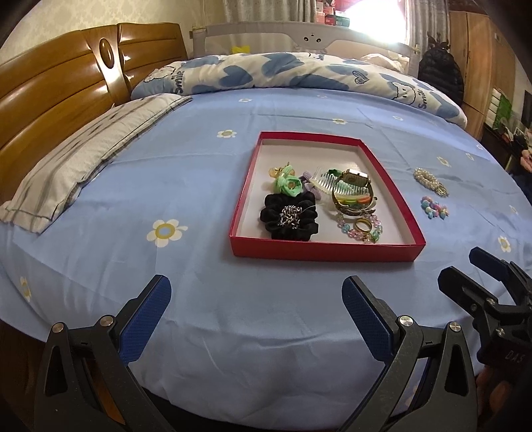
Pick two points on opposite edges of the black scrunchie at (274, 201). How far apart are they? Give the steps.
True size: about 6.3 cm
Edge pixels: (260, 219), (317, 215)
Size in pixels = sqrt((317 - 260)^2 + (219 - 215)^2) = 57 px
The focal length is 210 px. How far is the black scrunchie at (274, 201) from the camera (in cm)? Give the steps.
Distance = focal length * true size / size in pixels = 210 * 6.3 / 57 = 23.2 cm
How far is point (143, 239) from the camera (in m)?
0.219
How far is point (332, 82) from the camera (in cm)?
73.8
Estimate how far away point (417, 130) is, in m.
0.518
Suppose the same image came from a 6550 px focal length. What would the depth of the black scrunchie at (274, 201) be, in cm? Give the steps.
Distance = focal length * true size / size in pixels = 6550 * 6.3 / 57 = 723.9 cm
